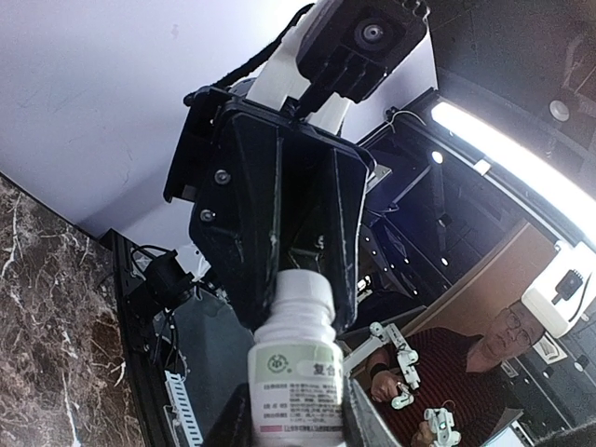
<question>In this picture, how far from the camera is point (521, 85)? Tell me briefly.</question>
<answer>Looks like 82.3 inches.</answer>
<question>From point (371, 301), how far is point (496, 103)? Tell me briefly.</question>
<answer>Around 82.6 inches, point to point.</answer>
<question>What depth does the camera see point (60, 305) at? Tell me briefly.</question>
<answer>15.0 inches or so.</answer>
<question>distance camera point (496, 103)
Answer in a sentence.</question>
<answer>It's about 82.9 inches away.</answer>
